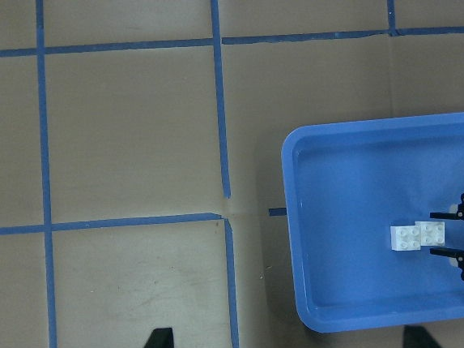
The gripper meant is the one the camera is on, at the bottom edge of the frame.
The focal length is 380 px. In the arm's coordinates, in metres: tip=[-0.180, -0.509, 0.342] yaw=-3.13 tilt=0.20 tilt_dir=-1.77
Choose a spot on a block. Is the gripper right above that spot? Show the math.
Block: at (406, 237)
Going straight down, the gripper lands at: (262, 259)
Gap right in the image ≈ 0.187 m
Gap up in the image ≈ 0.028 m
Image right, in the arm's axes = (cos(yaw), sin(yaw)) = (cos(-3.13), sin(-3.13)) = (-1.000, -0.012)
Image up, in the arm's axes = (-sin(yaw), cos(yaw)) = (0.012, -1.000)
Move = gap right × image right + gap up × image up = 0.187 × (-1.000, -0.012) + 0.028 × (0.012, -1.000) = (-0.187, -0.030) m
Goal = tip + move = (-0.180, -0.509) + (-0.187, -0.030) = (-0.367, -0.539) m
Distance to move = √((-0.187)² + (-0.030)²) = 0.189 m
Lined up (within 0.02 m)? 0.189 ≥ 0.02, so no
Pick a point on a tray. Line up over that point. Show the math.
Tray: at (360, 178)
Going straight down, the gripper lands at: (262, 259)
Gap right in the image ≈ 0.135 m
Gap up in the image ≈ 0.107 m
Image right, in the arm's axes = (cos(yaw), sin(yaw)) = (cos(-3.13), sin(-3.13)) = (-1.000, -0.012)
Image up, in the arm's axes = (-sin(yaw), cos(yaw)) = (0.012, -1.000)
Move = gap right × image right + gap up × image up = 0.135 × (-1.000, -0.012) + 0.107 × (0.012, -1.000) = (-0.134, -0.109) m
Goal = tip + move = (-0.180, -0.509) + (-0.134, -0.109) = (-0.314, -0.618) m
Distance to move = √((-0.134)² + (-0.109)²) = 0.173 m
Lined up to begin with (within 0.02 m)? 0.173 ≥ 0.02, so no
